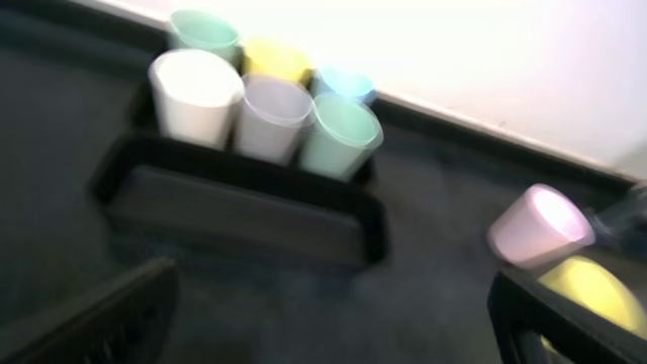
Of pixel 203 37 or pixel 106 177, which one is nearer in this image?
pixel 106 177

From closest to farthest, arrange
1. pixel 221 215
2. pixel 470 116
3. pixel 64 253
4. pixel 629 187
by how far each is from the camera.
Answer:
pixel 64 253
pixel 221 215
pixel 470 116
pixel 629 187

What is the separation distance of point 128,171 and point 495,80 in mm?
486

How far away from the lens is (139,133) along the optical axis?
0.967 ft

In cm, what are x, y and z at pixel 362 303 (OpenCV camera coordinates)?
(4.5, 11.8, 31.9)

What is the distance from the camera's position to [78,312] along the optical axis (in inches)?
2.69

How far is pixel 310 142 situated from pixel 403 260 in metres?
0.170

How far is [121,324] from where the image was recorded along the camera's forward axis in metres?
0.072

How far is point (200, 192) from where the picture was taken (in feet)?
1.088

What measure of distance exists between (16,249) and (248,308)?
181mm

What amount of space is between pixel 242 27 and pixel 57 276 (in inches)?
12.81

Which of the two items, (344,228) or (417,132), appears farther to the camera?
(417,132)

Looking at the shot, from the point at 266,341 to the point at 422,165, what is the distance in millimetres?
348

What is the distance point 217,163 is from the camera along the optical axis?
0.320 metres

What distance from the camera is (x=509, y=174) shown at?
1.918 feet

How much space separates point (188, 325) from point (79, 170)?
7.08 inches

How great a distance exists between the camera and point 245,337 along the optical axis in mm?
262

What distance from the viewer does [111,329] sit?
2.72 inches

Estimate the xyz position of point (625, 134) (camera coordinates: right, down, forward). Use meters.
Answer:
(0.530, -0.082, 0.557)

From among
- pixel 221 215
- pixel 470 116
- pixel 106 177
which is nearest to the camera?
pixel 106 177

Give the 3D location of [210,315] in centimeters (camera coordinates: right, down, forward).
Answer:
(-8.5, 10.7, 26.3)

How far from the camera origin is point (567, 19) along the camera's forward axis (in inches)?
16.14

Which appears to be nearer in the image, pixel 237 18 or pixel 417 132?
pixel 237 18
